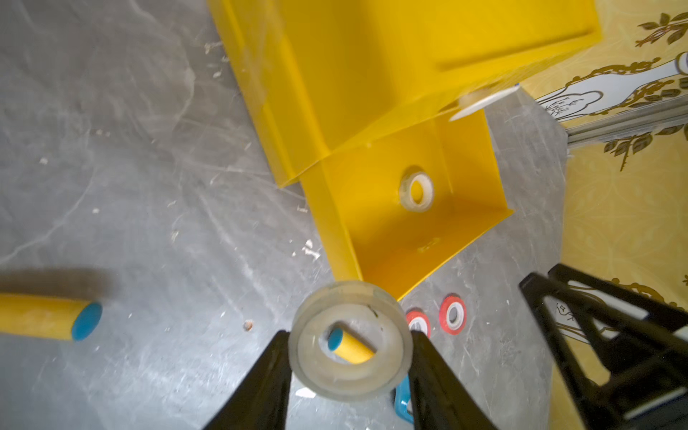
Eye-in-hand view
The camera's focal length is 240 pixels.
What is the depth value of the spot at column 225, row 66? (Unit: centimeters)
26 centimeters.
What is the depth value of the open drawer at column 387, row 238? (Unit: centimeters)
25 centimeters.
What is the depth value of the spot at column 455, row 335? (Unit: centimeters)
39 centimeters.
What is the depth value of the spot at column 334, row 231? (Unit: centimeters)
18 centimeters.
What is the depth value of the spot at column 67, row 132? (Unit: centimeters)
21 centimeters.
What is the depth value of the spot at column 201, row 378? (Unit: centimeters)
24 centimeters.
